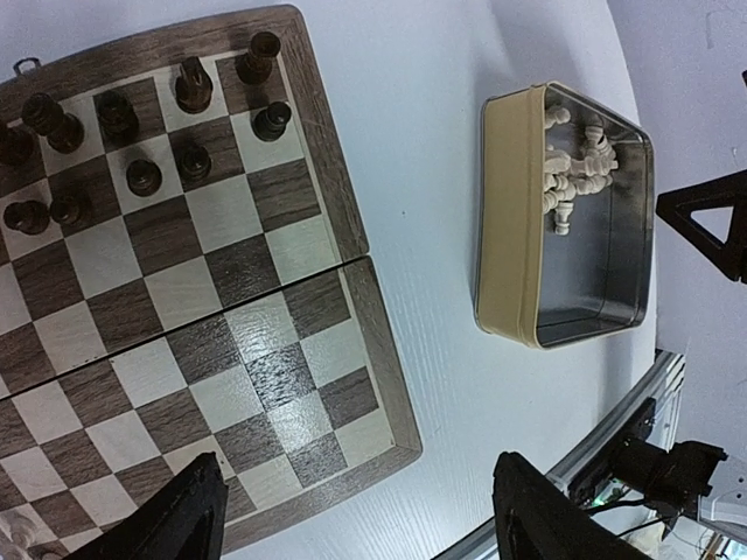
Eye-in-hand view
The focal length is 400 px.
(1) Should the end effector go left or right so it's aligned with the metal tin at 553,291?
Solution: right
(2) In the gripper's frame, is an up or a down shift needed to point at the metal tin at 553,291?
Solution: down
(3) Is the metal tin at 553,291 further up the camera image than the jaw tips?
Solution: yes
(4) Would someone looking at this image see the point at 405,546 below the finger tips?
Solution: yes
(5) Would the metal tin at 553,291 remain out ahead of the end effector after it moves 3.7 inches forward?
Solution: yes
